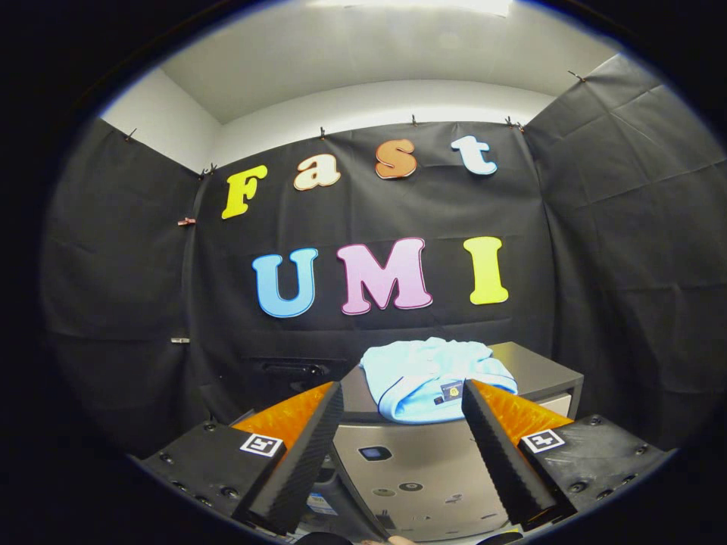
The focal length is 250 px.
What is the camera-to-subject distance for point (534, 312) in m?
0.819

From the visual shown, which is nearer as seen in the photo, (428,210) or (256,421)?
(256,421)

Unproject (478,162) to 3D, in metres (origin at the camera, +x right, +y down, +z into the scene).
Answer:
(0.509, -0.604, 0.964)

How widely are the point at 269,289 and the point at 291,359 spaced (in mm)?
503

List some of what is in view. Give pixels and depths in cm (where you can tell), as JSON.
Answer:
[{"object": "washing machine", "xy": [435, 469]}, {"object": "folded clothes", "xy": [426, 375], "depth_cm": 33.6}]

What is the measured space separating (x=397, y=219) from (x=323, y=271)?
392mm

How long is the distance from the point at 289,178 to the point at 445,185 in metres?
0.773

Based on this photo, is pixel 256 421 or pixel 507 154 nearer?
pixel 256 421

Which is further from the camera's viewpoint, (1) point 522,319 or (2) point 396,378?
(1) point 522,319

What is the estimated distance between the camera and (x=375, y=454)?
0.944 ft

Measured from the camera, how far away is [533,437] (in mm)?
52

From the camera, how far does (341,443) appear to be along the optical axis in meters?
0.302

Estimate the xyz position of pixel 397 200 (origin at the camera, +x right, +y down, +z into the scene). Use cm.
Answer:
(13.6, -35.9, 102.2)

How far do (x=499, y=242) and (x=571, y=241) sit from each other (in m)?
0.320

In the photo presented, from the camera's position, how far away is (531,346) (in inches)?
31.50

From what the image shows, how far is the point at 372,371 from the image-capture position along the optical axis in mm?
434

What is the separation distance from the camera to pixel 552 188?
806 millimetres

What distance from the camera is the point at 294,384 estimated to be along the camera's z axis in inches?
25.02
